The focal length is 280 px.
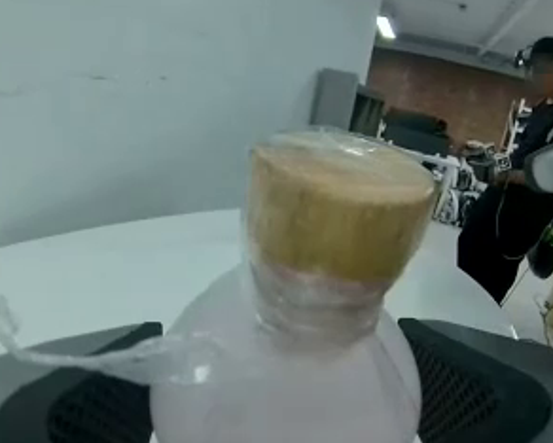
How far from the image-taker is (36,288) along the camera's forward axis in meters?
0.231

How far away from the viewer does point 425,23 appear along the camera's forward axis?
11.399 feet

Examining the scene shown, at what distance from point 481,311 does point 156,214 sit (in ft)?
1.729

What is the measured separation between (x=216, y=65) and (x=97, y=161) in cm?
29.1

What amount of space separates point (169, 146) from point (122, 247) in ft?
0.741

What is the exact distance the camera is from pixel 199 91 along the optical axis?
0.487 meters

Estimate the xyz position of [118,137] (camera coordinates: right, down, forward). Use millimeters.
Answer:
(-233, -119, 377)

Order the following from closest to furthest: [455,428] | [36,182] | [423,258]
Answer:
[455,428] → [36,182] → [423,258]

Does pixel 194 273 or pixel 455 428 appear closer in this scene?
pixel 455 428

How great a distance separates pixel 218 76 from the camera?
0.516m

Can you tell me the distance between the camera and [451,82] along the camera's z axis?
13.244 feet

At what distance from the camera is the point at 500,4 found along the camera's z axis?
2.197m

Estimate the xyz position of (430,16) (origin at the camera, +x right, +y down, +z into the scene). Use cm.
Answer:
(223.0, -290.0, 316.0)

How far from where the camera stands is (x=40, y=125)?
27.1 centimetres

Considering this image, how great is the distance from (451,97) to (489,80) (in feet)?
2.478

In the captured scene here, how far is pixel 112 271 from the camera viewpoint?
0.924ft

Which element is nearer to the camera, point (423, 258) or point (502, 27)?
point (423, 258)
